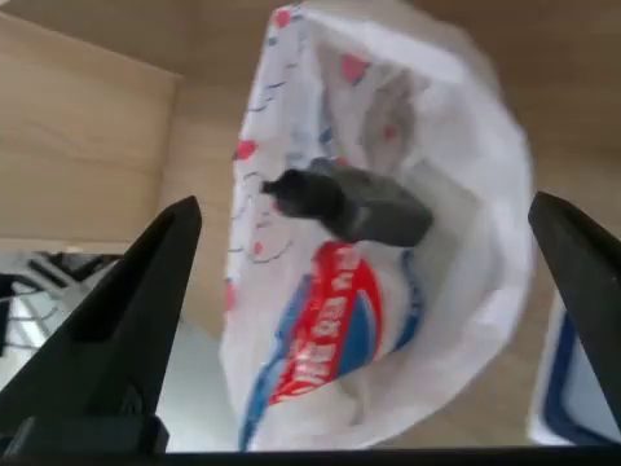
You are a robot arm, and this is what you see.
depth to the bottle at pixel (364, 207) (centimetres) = 28.5
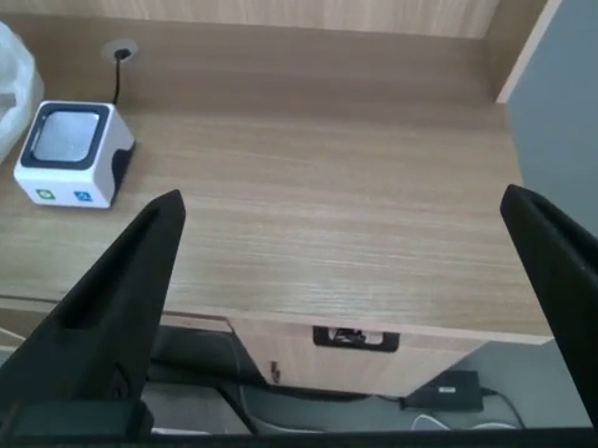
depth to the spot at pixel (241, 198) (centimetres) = 49.5
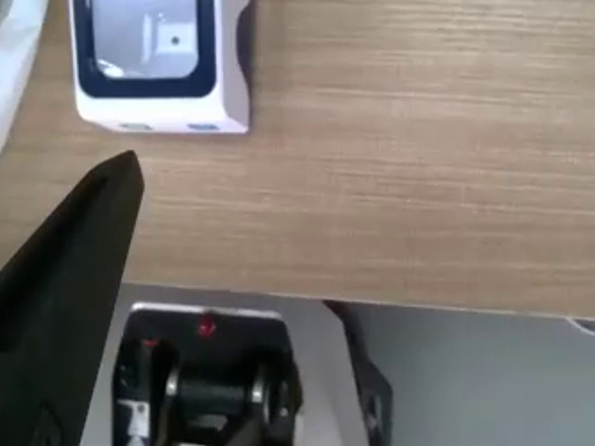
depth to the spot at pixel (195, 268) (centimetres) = 39.7
